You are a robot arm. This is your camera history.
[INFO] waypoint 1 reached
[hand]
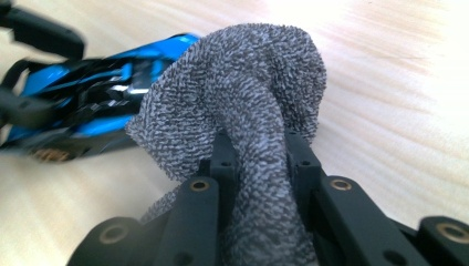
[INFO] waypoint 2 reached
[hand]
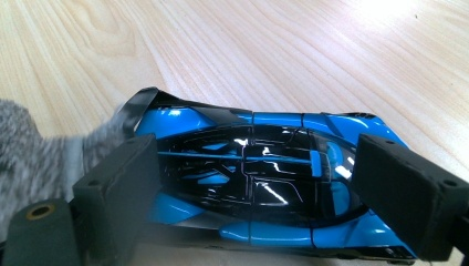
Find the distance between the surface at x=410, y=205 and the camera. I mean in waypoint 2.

2.6 inches

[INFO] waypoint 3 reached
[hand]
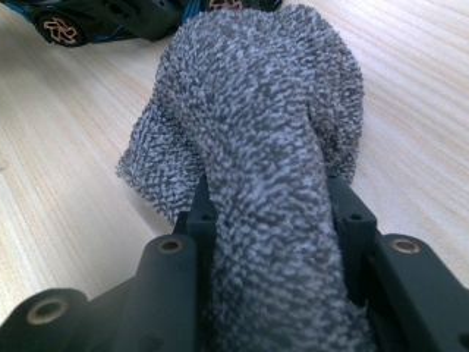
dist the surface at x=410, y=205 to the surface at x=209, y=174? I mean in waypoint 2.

2.6 inches

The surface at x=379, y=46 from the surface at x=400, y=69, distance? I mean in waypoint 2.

1.0 inches

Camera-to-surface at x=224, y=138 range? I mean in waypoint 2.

4.2 inches

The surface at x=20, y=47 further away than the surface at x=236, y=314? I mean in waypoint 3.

Yes

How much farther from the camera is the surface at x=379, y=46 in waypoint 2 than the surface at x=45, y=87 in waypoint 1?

1.2 inches

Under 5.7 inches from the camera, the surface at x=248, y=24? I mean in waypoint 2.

No

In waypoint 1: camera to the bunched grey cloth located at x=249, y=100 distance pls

3.1 inches

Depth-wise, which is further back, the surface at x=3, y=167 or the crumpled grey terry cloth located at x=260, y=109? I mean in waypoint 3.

The surface at x=3, y=167

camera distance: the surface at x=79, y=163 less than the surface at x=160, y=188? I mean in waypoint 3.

No

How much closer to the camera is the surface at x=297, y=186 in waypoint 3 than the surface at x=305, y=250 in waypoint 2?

1.0 inches

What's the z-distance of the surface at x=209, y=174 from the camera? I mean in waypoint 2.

3.8 inches

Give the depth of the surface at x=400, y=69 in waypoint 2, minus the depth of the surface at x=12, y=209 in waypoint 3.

1.3 inches

